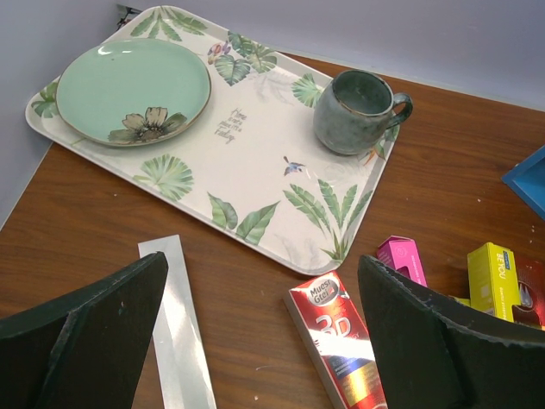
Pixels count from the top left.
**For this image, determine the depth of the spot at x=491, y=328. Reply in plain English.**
The camera sees the spot at x=491, y=328 at a depth of 0.070 meters.

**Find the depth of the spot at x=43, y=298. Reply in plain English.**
The depth of the spot at x=43, y=298 is 0.343 meters.

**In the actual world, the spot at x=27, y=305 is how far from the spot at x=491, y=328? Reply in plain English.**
Straight-line distance, the spot at x=27, y=305 to the spot at x=491, y=328: 0.405 meters.

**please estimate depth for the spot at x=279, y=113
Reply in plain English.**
The distance between the lens and the spot at x=279, y=113 is 0.491 meters.

